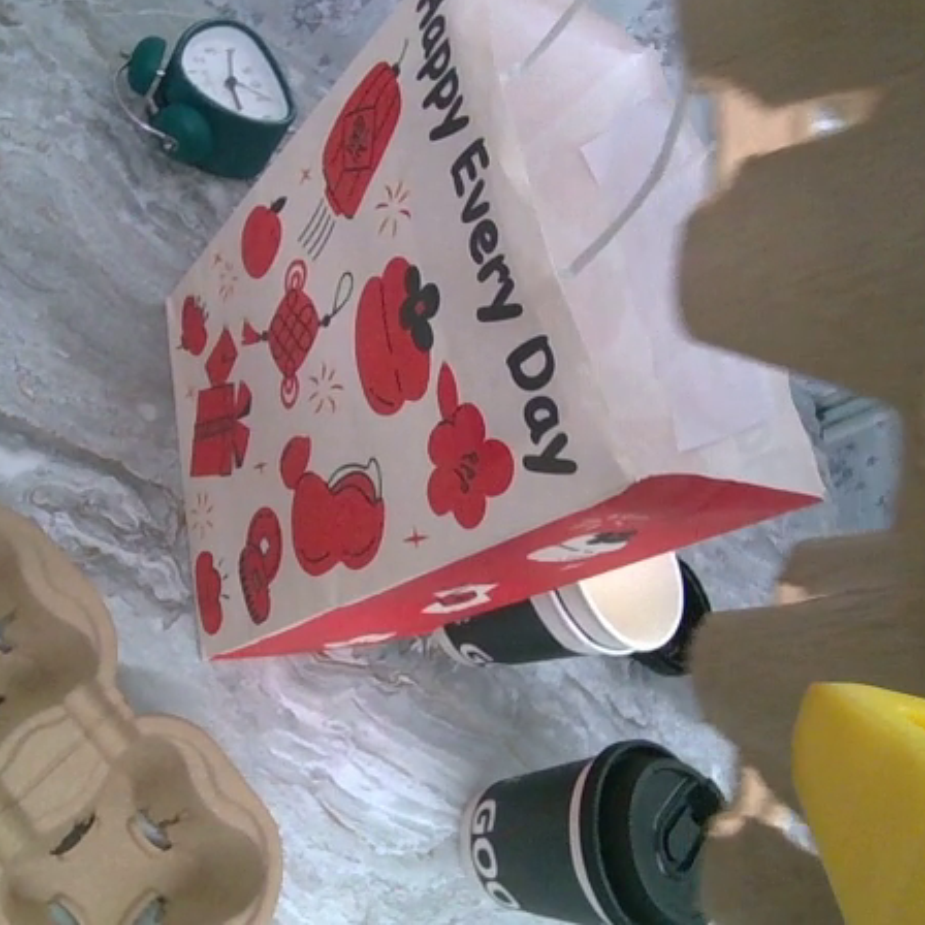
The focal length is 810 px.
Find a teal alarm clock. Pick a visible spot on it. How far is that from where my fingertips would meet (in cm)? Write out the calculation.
Where the fingertips would meet: pixel (382, 735), depth ≈ 9.3 cm
Teal alarm clock: pixel (221, 110), depth ≈ 49.0 cm
Forward = object depth - fingertip depth = 49.0 - 9.3 = 39.7 cm
Right of the fingertips ≈ -9.2 cm
Down from the fingertips ≈ -22.9 cm
Total distance = sqrt(forward^2 + right^2 + down^2) = sqrt(39.7^2 + (-9.2)^2 + (-22.9)^2) = 46.7 cm
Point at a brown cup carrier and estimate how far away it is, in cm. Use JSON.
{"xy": [120, 820], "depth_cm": 34.2}
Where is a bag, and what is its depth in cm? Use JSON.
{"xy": [436, 428], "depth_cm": 27.6}
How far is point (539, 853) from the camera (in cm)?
38.5
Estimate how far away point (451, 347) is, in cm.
27.0
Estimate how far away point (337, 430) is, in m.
0.322
